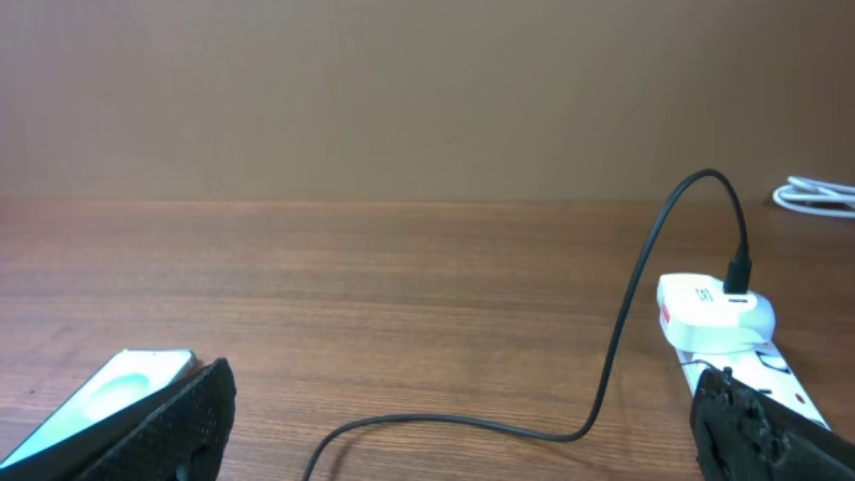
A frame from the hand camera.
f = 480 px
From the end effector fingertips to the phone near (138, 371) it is 37 centimetres.
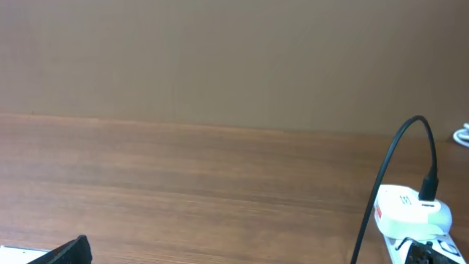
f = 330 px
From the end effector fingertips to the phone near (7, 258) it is 34 centimetres.
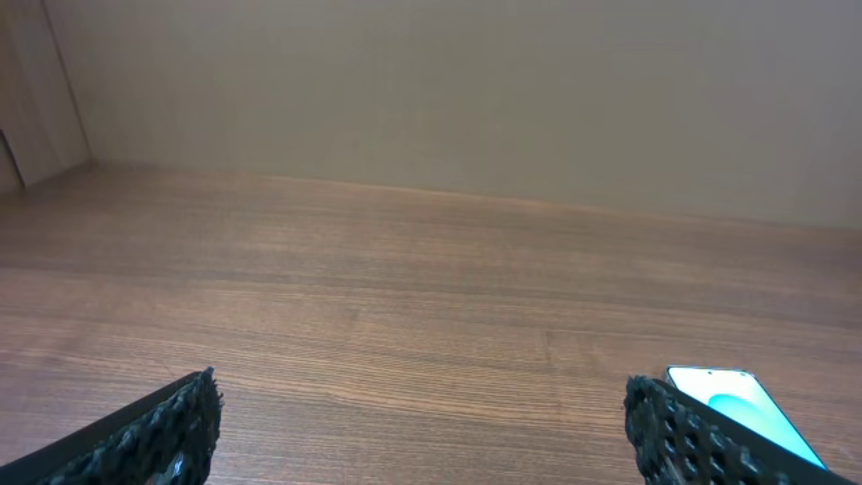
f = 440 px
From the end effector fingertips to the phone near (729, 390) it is 33 centimetres.
